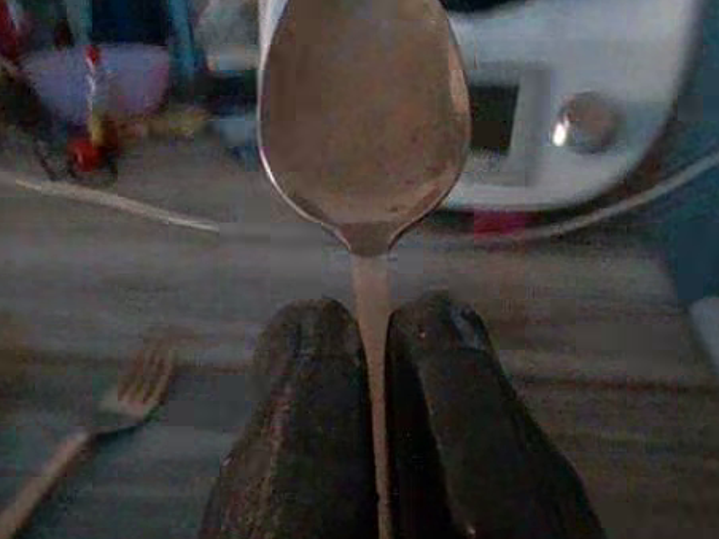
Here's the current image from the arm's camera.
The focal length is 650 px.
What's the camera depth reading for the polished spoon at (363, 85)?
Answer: Roughly 12.3 centimetres from the viewpoint.
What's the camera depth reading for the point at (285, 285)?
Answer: Roughly 35.4 centimetres from the viewpoint.
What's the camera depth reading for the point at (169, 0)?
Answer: Roughly 64.8 centimetres from the viewpoint.
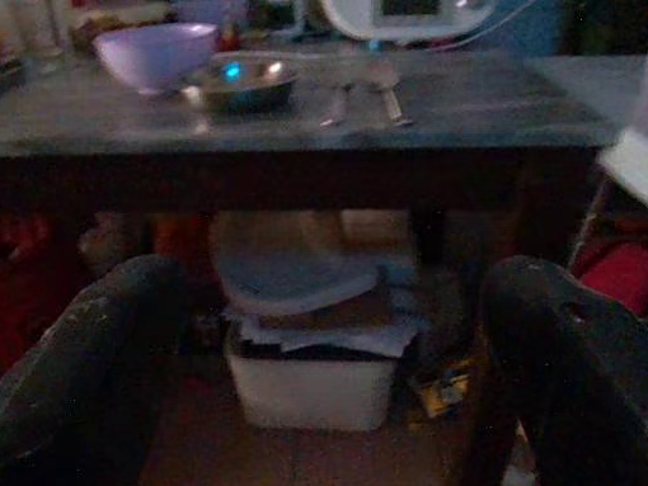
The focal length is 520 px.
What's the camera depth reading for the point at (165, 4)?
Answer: Roughly 85.8 centimetres from the viewpoint.
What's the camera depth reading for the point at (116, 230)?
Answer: Roughly 92.7 centimetres from the viewpoint.
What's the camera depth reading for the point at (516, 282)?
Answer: Roughly 9.1 centimetres from the viewpoint.
